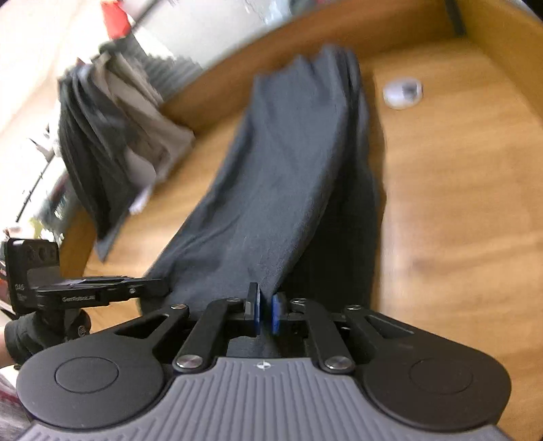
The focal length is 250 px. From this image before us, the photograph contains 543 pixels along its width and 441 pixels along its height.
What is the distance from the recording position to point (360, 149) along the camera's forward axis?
26.4cm

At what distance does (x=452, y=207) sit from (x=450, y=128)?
0.10 metres

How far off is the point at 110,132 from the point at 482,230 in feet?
2.52

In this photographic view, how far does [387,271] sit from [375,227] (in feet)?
0.14

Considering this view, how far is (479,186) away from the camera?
6.50 inches

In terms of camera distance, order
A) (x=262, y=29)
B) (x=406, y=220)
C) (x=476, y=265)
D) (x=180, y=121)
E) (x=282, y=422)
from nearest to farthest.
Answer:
1. (x=282, y=422)
2. (x=476, y=265)
3. (x=406, y=220)
4. (x=262, y=29)
5. (x=180, y=121)

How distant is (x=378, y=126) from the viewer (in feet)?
0.90

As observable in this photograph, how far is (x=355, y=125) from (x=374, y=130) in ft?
0.08

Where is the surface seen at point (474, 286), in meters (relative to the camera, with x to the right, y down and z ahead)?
(0.149, 0.040, 0.140)

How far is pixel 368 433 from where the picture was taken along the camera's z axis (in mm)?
35

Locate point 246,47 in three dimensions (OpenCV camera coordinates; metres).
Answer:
(-0.059, -0.384, 0.419)

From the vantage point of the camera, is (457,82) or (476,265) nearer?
(476,265)

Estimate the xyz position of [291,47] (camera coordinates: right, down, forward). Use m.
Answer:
(0.033, -0.376, 0.412)

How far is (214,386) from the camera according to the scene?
4.9cm

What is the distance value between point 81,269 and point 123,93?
2.304ft

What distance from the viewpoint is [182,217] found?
49.3 centimetres

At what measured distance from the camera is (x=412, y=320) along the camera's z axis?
0.535 ft

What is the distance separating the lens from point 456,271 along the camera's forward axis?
0.509 feet

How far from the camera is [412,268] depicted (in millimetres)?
182

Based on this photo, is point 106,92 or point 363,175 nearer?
point 363,175

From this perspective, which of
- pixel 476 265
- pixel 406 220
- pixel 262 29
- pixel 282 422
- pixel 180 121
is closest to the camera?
pixel 282 422

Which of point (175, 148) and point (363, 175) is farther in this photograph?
point (175, 148)

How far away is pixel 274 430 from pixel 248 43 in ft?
1.88
